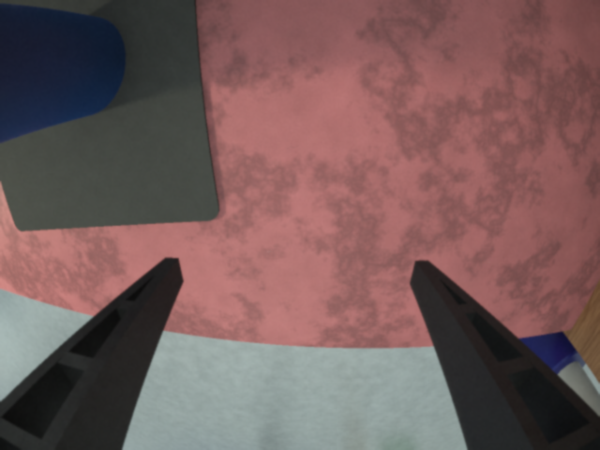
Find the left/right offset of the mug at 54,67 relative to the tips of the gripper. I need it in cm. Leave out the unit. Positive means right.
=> -11.4
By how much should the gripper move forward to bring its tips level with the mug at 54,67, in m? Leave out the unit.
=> 0.044
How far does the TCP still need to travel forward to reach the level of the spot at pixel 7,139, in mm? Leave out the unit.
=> 28
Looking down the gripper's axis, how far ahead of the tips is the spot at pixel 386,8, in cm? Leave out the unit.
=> 10.8
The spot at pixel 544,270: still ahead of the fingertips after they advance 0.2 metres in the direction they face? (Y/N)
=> N.
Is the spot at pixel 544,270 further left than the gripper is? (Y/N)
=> N.
